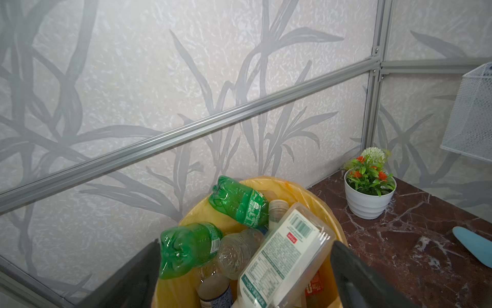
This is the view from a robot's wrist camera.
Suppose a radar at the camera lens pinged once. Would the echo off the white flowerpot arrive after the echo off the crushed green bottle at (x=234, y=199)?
yes

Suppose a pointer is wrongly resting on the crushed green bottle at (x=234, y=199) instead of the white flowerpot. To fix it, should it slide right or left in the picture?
right

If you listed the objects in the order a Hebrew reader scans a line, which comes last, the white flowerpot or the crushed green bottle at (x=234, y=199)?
the crushed green bottle

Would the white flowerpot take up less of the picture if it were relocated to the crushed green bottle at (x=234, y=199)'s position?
no

